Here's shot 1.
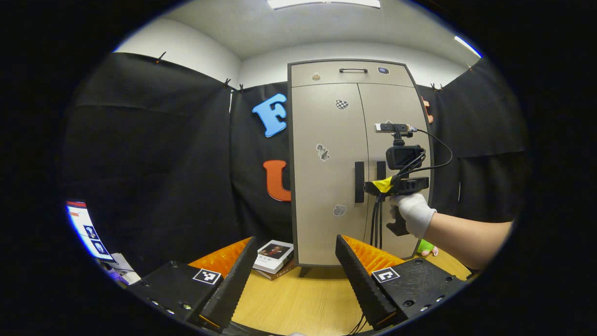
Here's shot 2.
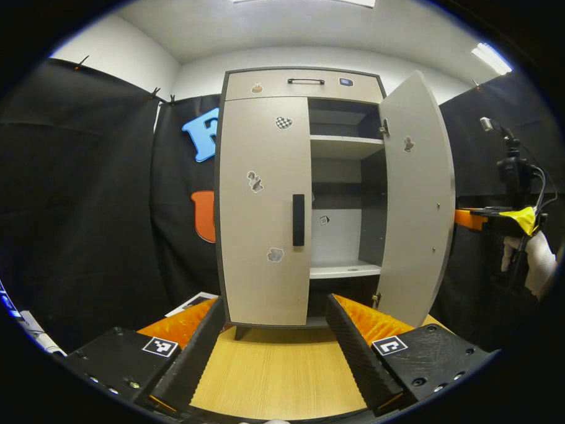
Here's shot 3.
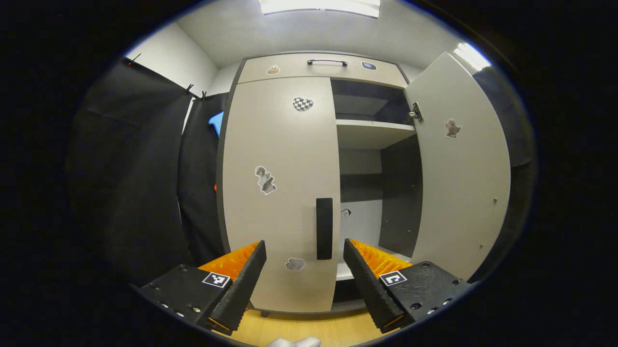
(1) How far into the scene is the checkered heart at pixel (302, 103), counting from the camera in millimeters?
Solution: 305
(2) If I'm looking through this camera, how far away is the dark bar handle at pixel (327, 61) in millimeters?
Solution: 318
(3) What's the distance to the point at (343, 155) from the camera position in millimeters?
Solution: 577
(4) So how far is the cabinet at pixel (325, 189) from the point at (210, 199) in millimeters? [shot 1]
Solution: 683
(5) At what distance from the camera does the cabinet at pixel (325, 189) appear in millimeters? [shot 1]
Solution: 494
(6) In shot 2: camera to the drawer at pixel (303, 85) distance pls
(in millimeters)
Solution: 477
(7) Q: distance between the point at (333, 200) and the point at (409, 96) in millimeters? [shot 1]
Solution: 533
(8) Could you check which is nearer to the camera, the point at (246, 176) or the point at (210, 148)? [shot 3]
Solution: point at (246, 176)
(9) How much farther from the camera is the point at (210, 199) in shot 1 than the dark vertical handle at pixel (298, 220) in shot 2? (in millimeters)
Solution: 312
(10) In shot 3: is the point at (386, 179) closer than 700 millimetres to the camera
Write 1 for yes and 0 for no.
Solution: 1
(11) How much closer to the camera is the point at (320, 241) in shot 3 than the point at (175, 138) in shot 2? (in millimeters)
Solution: 647
